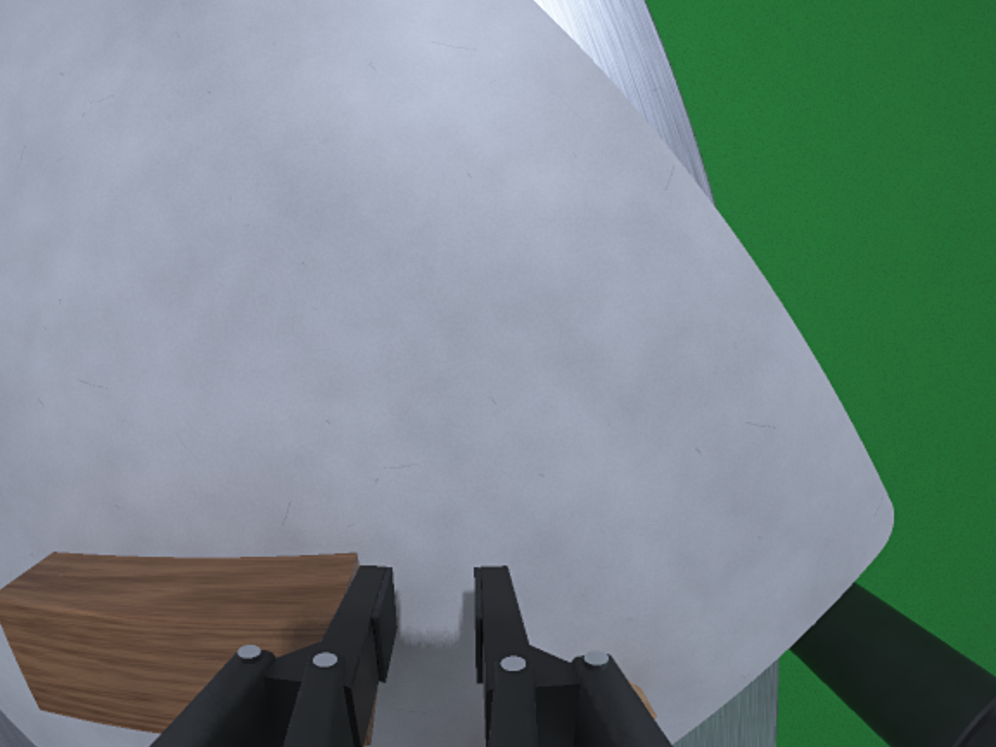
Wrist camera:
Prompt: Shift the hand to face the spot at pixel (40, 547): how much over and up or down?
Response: left: 16cm and down: 2cm

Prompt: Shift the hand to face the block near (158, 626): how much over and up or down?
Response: left: 8cm and down: 1cm

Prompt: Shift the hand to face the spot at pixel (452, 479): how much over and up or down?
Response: right: 0cm and up: 2cm

